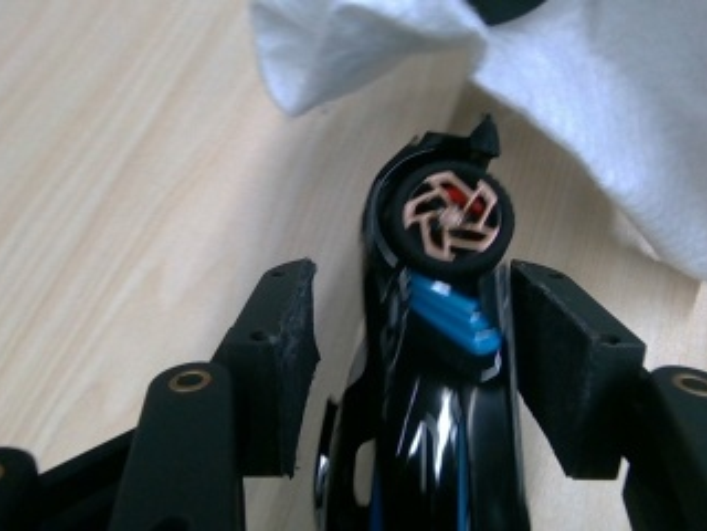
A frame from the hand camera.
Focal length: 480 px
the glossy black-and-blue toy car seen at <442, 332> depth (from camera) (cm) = 6.9
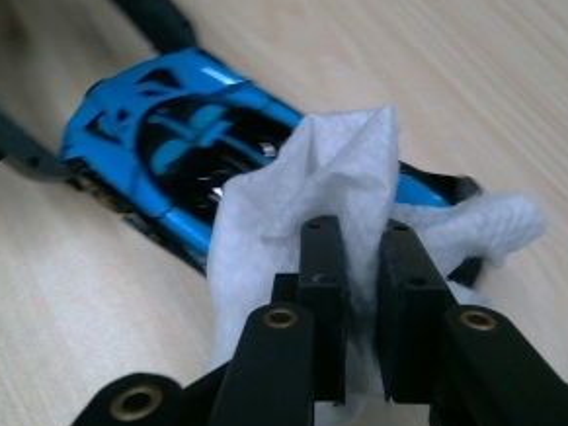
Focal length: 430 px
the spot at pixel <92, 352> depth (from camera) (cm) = 13.8
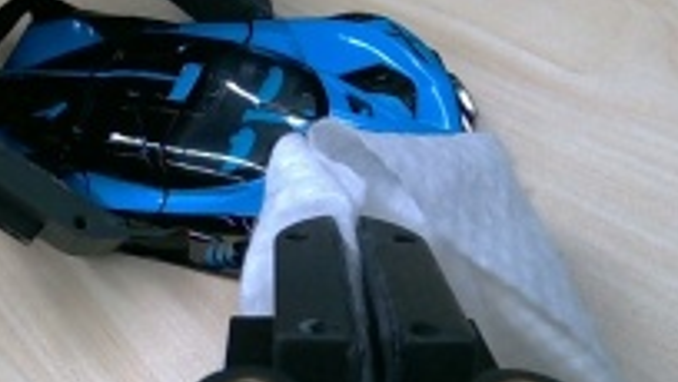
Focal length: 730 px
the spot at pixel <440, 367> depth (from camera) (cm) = 7.5
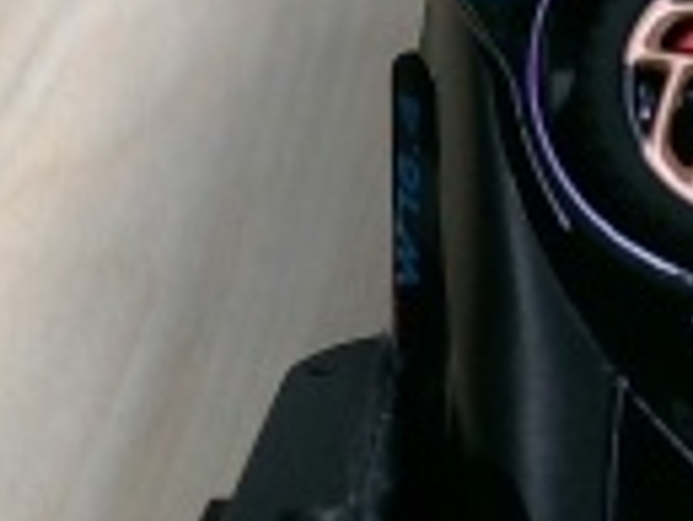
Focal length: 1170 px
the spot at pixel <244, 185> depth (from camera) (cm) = 16.1
